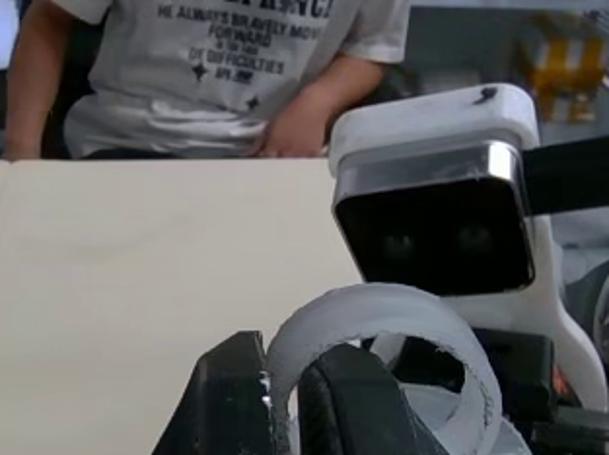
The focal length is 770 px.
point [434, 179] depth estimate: 17.0 centimetres.
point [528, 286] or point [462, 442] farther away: Point [528, 286].
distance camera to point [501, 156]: 16.8 centimetres.
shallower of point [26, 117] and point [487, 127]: Point [487, 127].
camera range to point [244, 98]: 110.2 centimetres.
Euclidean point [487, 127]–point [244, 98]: 95.2 centimetres.
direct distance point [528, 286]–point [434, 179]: 4.1 centimetres.
